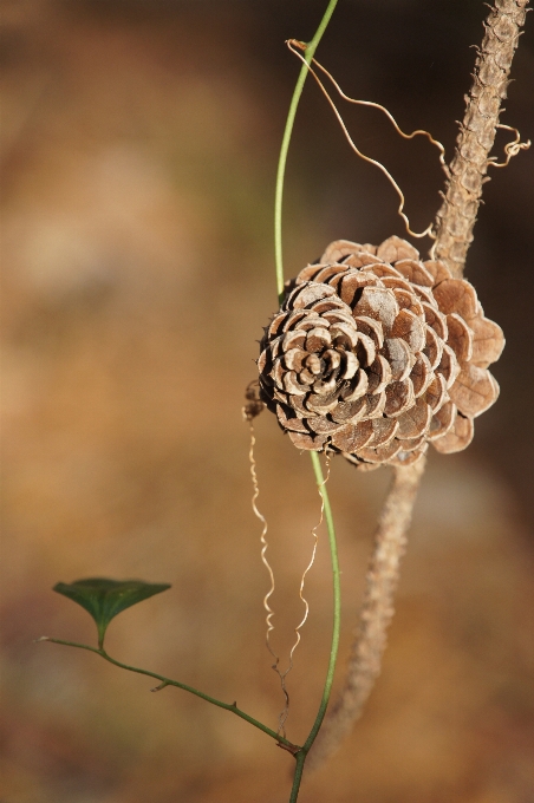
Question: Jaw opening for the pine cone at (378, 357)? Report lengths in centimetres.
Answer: 5.0 centimetres.

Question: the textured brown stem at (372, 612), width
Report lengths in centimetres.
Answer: 0.9 centimetres.

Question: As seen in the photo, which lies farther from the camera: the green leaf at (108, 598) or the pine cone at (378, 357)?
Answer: The green leaf.

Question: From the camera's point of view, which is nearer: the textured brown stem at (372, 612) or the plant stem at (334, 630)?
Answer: The plant stem.

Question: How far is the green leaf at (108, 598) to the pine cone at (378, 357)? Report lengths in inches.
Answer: 4.0 inches.

